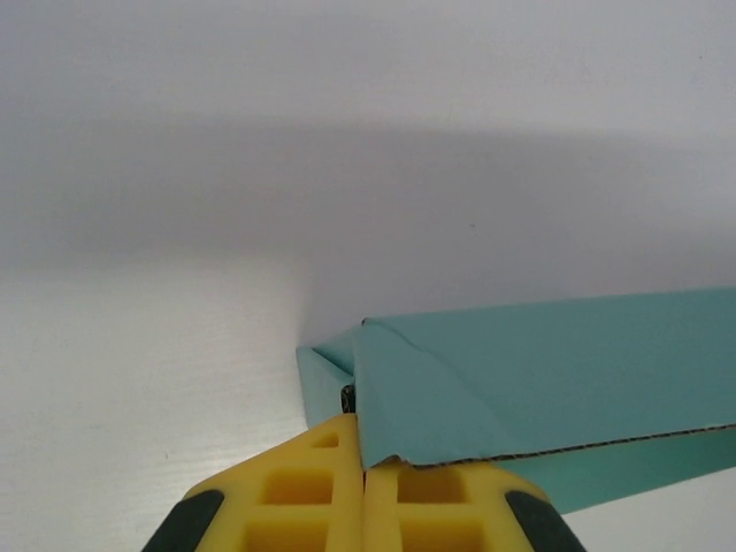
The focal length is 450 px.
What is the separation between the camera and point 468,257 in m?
0.21

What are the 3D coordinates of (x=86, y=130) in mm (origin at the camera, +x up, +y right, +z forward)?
(53, -101, 163)

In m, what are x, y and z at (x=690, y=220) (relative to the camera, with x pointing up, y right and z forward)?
(0.031, 0.182, 0.249)

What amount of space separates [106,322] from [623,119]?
0.26 m

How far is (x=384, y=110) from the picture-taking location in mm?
194

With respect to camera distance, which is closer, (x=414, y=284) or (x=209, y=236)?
(x=209, y=236)

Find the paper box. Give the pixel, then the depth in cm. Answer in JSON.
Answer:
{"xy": [552, 380], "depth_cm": 8.9}

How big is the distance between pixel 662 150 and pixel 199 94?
0.770 feet

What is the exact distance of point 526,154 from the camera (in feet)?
0.71

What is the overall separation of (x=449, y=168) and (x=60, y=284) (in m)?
0.16

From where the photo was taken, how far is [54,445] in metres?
0.17

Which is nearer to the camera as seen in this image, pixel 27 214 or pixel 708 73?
pixel 27 214

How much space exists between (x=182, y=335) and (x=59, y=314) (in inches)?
1.71

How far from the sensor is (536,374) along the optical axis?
0.293ft

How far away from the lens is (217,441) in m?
0.18

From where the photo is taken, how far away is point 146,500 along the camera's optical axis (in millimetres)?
177

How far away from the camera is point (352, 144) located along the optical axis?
19.1 centimetres
